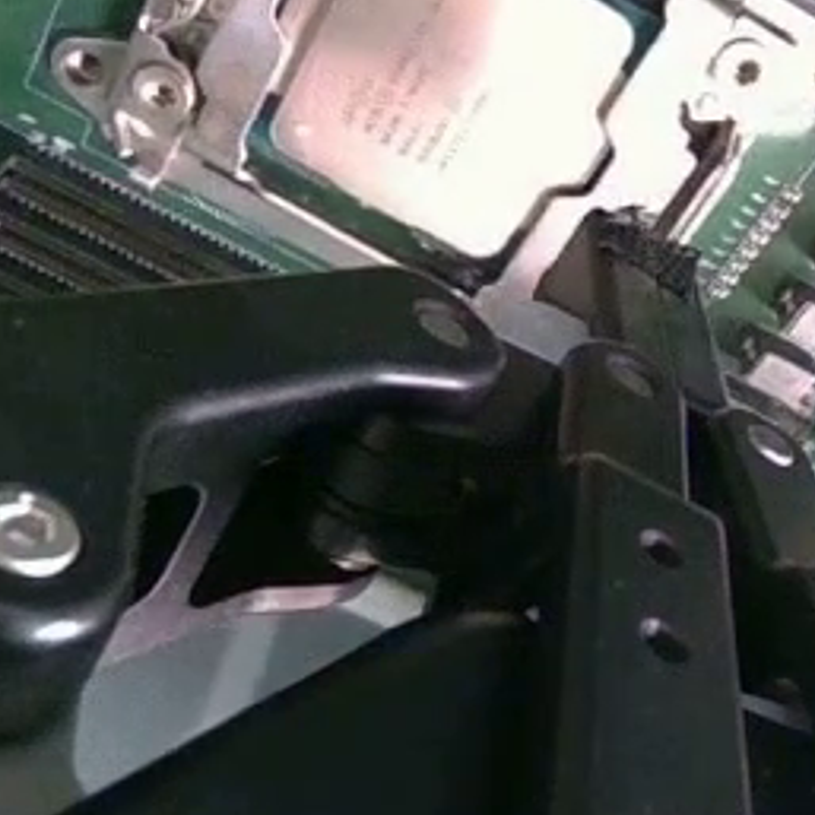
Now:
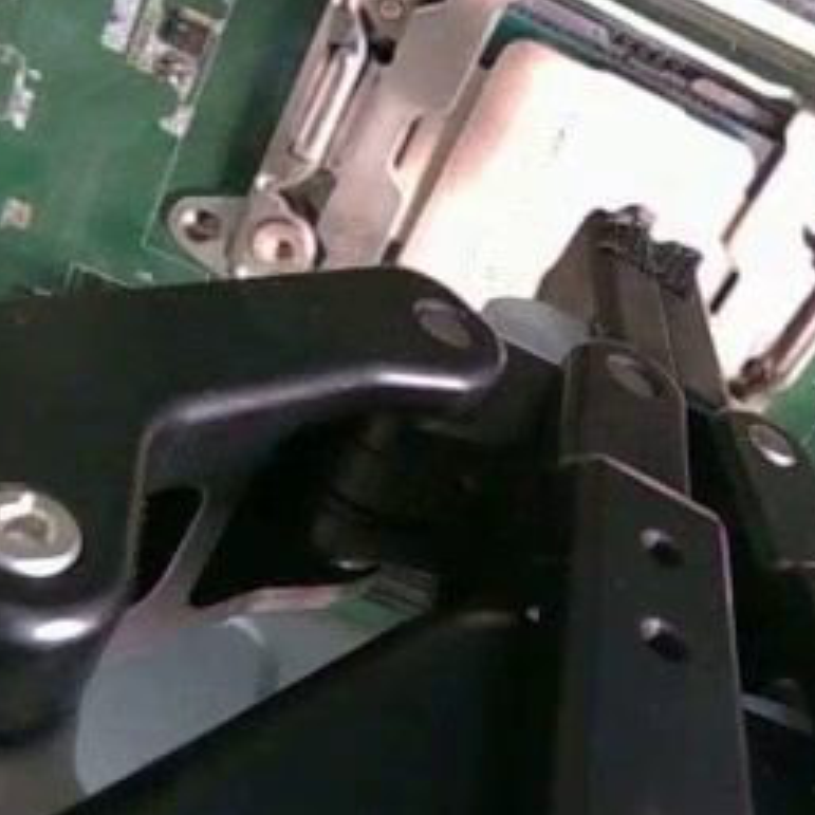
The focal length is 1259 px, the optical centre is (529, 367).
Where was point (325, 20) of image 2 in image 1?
out of view
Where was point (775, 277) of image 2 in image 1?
[650, 157]
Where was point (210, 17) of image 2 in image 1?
out of view
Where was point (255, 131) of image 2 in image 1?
out of view
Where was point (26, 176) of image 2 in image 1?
out of view
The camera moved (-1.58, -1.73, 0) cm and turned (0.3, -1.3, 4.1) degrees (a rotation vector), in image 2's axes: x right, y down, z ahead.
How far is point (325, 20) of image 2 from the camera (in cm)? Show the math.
Match in image 1: out of view, so can't triangulate
Depth by eye ≈ 16.6 cm
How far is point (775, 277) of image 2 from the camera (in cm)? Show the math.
Match in image 1: (650, 157)
Lens distortion: small
Without the rotation = (650, 157) rotated by (-0.3, 1.3, -4.1) degrees = (664, 154)
Parallax in y = 154 - 277 = -123 px
Pixels from centre = 154 - 367 = -213 px
Depth = (focal length * move down - pixels from centre * move ahead) / parallax = (1259 * (-1.73) - (-213) * 0) / (-123) = (-2178.07 - 0) / (-123) = -2178.07 / (-123) = 17.7 cm
